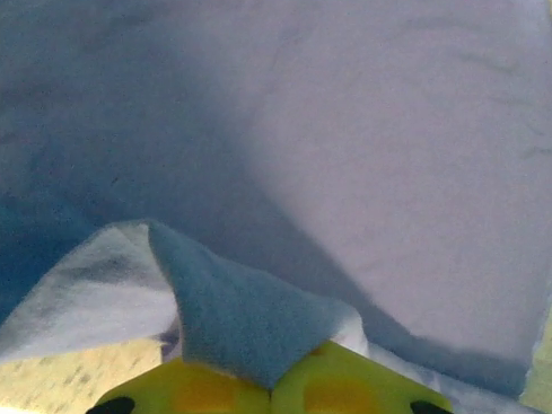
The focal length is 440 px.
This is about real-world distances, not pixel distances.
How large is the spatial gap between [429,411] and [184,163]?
0.189 m

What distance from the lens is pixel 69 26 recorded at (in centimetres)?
18.6

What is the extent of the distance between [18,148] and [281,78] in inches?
5.79

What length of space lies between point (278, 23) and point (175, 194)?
117 mm

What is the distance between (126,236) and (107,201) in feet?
0.184

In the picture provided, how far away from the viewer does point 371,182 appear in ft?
1.061

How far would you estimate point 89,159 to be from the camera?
20.0 centimetres

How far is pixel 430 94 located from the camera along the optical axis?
353 mm

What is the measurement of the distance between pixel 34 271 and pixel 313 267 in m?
0.169

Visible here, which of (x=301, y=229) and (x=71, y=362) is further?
(x=301, y=229)

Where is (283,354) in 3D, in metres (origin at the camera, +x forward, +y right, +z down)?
(0.078, 0.001, 0.026)

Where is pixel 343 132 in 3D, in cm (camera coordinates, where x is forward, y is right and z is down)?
(29.9, 4.6, -5.1)

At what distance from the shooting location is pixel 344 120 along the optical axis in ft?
0.979

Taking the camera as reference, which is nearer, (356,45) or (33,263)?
(33,263)

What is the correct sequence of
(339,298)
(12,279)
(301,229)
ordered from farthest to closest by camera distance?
(339,298), (301,229), (12,279)

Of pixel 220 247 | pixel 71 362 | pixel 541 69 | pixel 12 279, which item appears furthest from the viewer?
pixel 541 69

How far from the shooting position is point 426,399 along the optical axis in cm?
6.5

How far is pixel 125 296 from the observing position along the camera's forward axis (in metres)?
0.186

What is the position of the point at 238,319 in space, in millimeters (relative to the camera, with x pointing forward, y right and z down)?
(86, -7, 22)

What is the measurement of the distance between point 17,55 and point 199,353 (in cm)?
16.3

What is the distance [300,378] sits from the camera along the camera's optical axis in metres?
0.071

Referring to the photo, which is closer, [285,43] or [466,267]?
[285,43]

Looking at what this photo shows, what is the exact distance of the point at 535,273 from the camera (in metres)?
0.529
